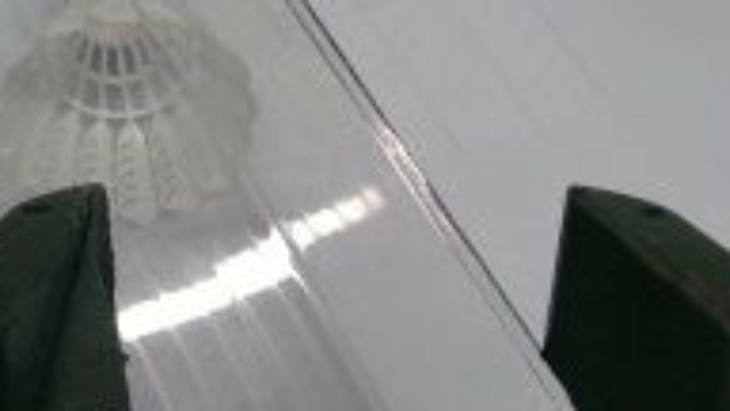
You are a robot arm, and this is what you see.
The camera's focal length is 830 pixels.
6 centimeters: is the spot at 598,264 farther than that from the camera? Yes or no?
Answer: yes
From this vantage point, how far off is the spot at 39,188?
Answer: Somewhere near 21.4 centimeters.
If you stretched a string from the spot at 81,218 straight to the spot at 39,188, how long would it be?
Answer: About 12.6 centimeters.
Please tell me the depth of the spot at 389,332 as seen from the camera.
Answer: 22.4 centimeters.
Determine the distance from the spot at 473,405 to the spot at 598,264.
Answer: I get 12.6 centimeters.
Quick one: depth of the spot at 473,405?
Answer: I'd say 21.9 centimeters.
Report the depth value at the spot at 682,28.
Answer: Somewhere near 31.7 centimeters.
